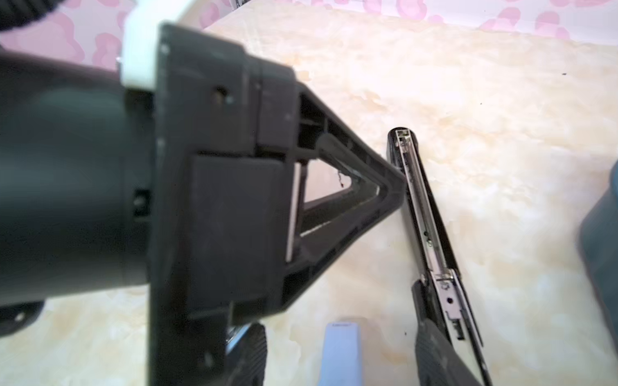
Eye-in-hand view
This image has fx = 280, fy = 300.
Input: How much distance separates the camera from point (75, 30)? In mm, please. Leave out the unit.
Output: 469
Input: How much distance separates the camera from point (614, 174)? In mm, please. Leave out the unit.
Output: 150
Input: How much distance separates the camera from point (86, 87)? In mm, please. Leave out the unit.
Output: 65
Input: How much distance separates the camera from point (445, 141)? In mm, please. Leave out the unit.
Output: 277
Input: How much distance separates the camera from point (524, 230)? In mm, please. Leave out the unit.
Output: 208
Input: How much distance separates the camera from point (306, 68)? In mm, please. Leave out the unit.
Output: 406
